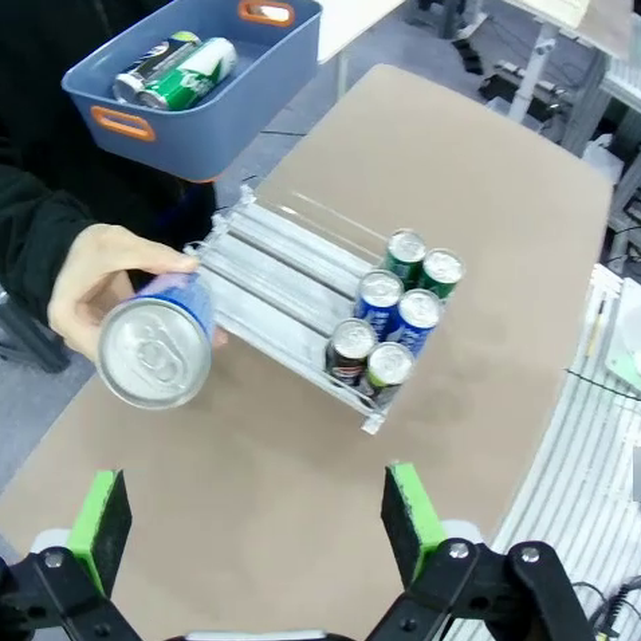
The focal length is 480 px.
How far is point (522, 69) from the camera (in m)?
2.254
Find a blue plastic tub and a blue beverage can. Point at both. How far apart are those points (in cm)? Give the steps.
Blue plastic tub: at (191, 144), depth ≈ 42.5 cm
Blue beverage can: at (381, 288), depth ≈ 56.2 cm
Offset across the image ≈ 24.5 cm
Depth offset = 56.2 − 42.5 = 13.7 cm
Distance = √(offset across the image² + depth offset²) = √(24.5² + 13.7²) = 28.1 cm
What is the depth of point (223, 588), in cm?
55.3
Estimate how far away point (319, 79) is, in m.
2.277
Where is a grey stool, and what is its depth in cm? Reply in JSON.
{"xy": [18, 338], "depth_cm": 143.3}
